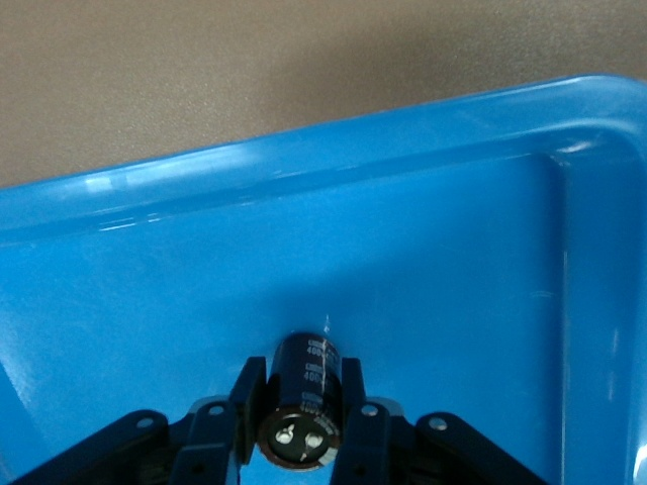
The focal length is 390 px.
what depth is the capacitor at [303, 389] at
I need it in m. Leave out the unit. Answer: 0.137
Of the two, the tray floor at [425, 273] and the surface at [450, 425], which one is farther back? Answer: tray floor at [425, 273]
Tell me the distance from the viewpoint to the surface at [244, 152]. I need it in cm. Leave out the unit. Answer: 11.7
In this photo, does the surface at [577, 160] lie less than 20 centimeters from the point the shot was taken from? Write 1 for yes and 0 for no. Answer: 1
